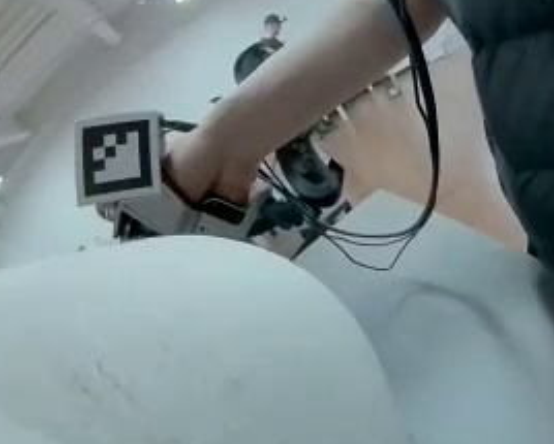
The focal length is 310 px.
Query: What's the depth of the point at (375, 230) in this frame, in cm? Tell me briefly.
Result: Relative to the camera, the point at (375, 230) sits at a depth of 44.5cm.
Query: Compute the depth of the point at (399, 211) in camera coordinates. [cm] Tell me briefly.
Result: The point at (399, 211) has a depth from the camera of 44.0cm.
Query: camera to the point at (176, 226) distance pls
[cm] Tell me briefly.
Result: The distance between the lens and the point at (176, 226) is 25.9cm.
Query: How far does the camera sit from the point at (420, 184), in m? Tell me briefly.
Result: The point at (420, 184) appears at a camera distance of 1.854m.
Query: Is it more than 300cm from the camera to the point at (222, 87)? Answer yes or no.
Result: yes
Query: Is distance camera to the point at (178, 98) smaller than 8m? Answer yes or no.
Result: yes
